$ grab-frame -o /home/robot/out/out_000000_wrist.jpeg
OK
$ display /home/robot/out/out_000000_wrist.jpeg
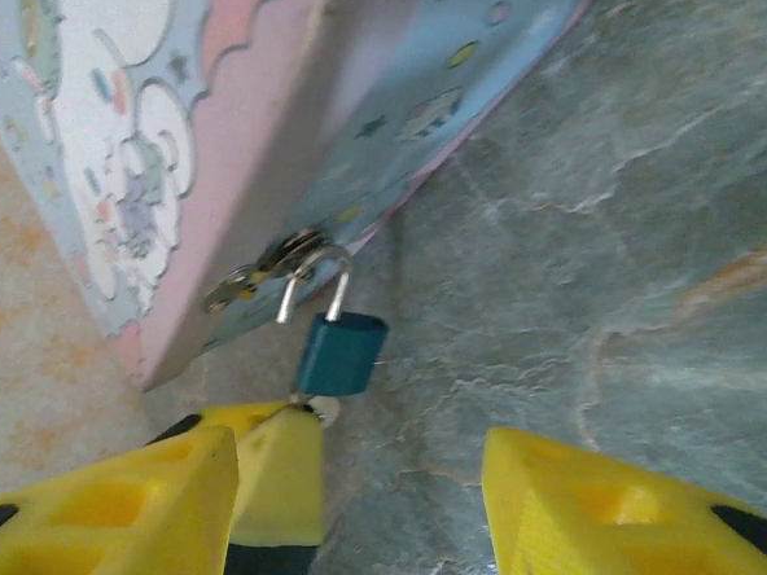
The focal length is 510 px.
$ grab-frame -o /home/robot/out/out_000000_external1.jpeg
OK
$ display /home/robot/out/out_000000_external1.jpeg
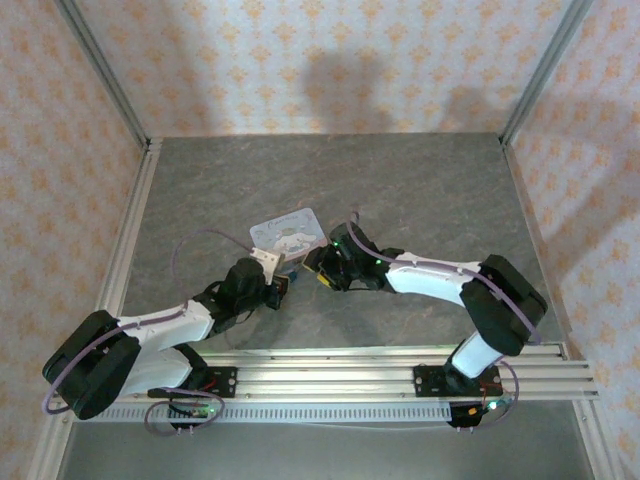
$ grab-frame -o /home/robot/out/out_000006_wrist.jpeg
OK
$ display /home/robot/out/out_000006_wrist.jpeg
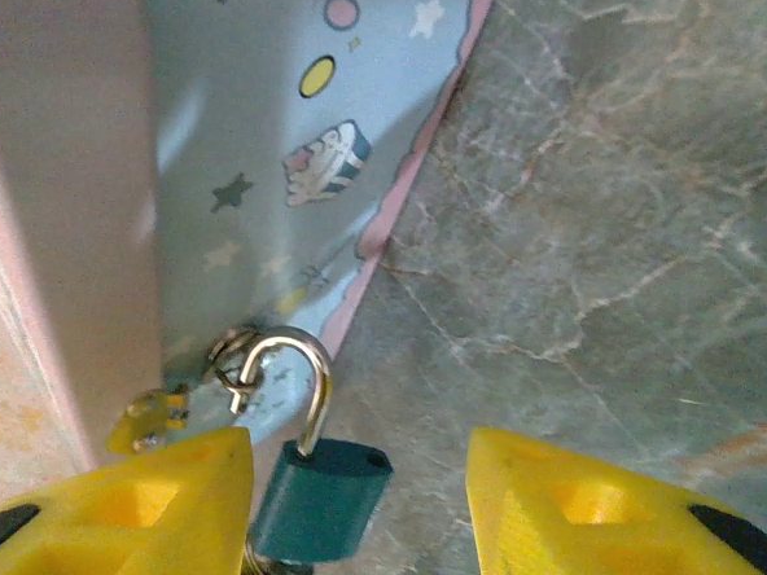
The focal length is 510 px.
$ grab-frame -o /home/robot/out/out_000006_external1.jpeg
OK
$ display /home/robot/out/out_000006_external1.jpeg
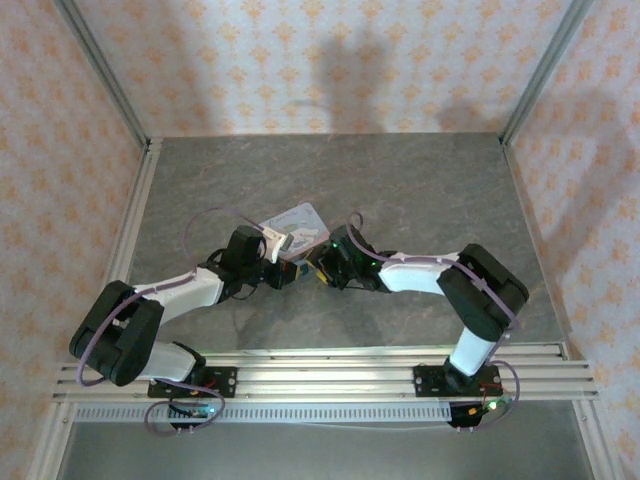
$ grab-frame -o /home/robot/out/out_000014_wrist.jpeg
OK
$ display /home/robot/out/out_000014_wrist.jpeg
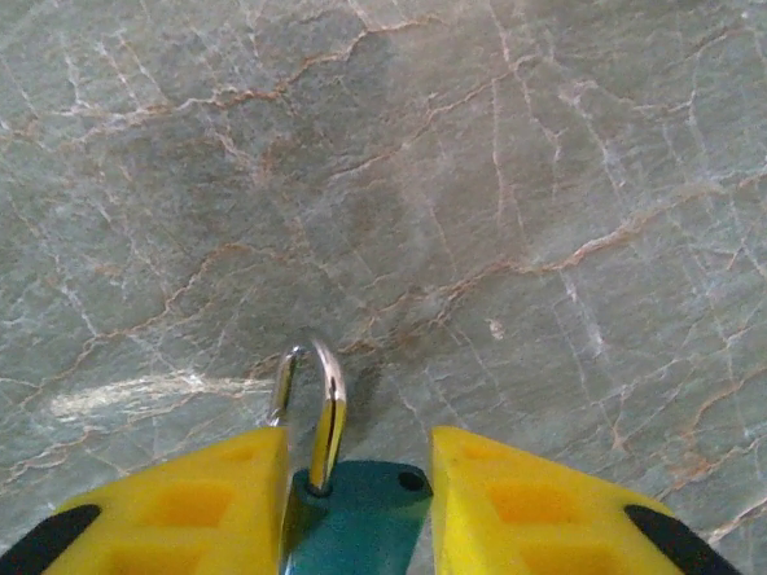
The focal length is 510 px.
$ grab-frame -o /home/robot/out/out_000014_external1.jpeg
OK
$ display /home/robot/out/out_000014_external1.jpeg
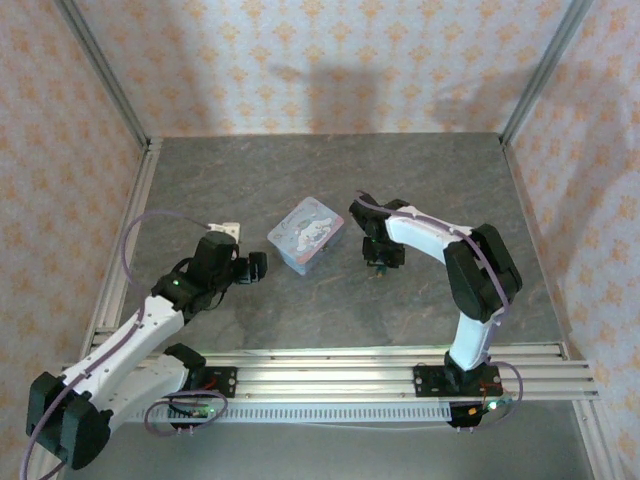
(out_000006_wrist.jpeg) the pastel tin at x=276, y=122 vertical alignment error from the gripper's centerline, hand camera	Up: 5.8 centimeters.
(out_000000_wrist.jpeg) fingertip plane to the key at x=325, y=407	5.5 centimeters.
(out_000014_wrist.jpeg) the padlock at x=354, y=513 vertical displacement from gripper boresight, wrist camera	Down: 0.5 centimeters.
